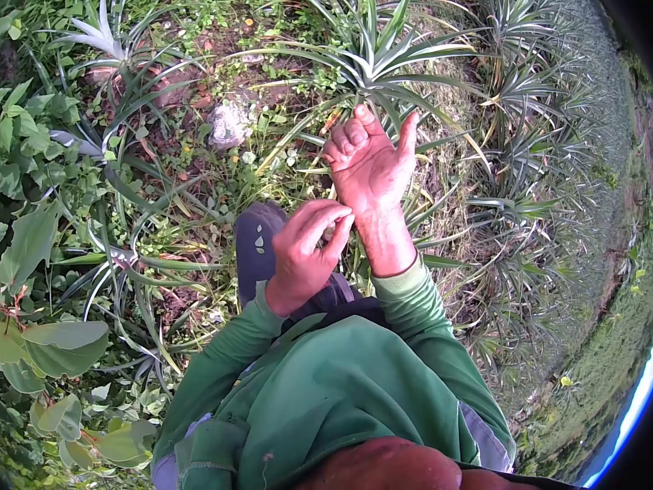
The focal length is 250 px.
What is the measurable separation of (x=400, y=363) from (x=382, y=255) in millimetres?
144

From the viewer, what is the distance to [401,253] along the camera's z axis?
1.045 feet

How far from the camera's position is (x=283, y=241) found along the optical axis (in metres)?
0.275

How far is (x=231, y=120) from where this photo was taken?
0.844m

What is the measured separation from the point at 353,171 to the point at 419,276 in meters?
0.169

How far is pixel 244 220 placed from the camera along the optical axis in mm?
684

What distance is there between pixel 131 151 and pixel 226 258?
2.191ft

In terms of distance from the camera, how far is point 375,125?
0.960 feet

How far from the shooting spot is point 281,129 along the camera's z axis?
0.988 meters

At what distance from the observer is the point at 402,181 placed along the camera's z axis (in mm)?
273

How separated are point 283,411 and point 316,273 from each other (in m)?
0.159

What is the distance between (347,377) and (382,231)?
6.91 inches

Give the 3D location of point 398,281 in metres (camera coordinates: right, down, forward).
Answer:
(0.100, 0.050, 0.332)

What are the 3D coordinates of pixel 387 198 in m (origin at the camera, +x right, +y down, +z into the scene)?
(0.072, -0.053, 0.280)

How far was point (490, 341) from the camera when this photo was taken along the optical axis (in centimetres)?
185.0

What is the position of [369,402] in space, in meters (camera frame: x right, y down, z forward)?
(0.046, 0.151, 0.204)

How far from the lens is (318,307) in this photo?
647 millimetres

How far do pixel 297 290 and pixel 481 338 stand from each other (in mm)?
2160
